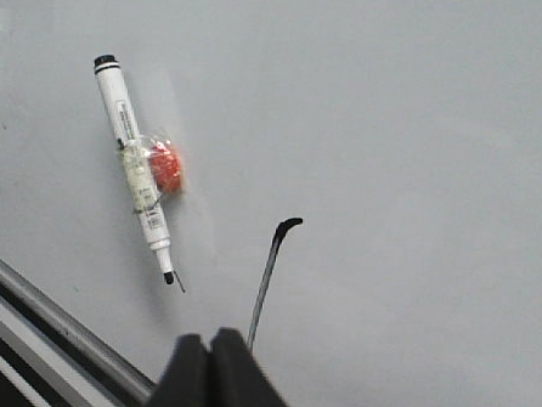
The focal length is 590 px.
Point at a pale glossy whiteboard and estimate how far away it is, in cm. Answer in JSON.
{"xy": [393, 92], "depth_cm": 24.8}
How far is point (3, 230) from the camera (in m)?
0.506
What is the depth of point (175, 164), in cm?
34.1
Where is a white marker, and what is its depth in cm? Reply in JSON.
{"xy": [108, 74], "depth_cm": 33.9}
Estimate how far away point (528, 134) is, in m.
0.217
